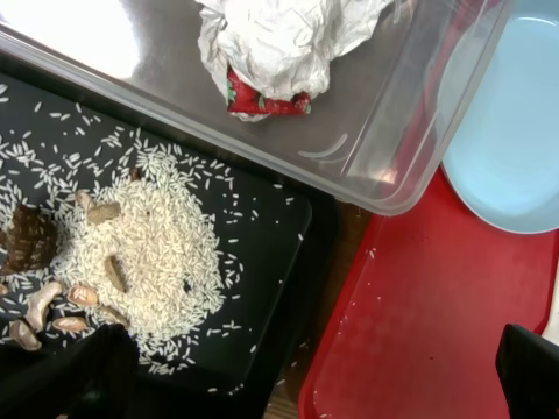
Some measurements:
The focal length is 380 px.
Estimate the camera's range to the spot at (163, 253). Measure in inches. Around 10.6 inches.
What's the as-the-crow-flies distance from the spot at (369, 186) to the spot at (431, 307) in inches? Around 4.8 inches.
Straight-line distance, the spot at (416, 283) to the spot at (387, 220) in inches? Around 2.4 inches.
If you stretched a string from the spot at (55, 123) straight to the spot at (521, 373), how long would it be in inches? Around 10.9 inches.
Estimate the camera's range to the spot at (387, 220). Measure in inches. Around 11.5 inches.
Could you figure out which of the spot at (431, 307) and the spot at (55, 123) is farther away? The spot at (431, 307).
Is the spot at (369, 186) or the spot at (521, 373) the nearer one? The spot at (521, 373).
